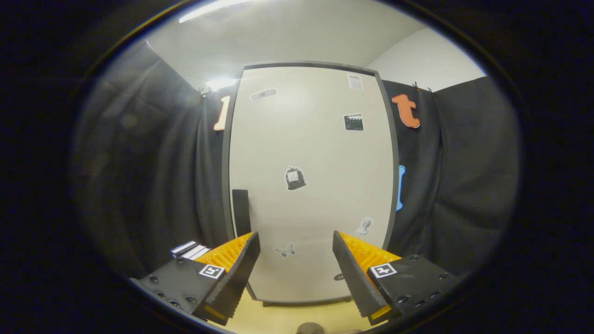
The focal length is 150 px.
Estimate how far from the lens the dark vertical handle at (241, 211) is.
It's about 10.4 in away.
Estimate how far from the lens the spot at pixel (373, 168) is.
It's about 11.6 in away.
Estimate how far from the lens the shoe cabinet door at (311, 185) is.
It's about 11.6 in away.
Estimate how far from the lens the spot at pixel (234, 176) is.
It's about 11.5 in away.
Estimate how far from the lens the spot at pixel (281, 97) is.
It's about 11.5 in away.
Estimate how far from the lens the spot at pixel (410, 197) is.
It's about 28.0 in away.
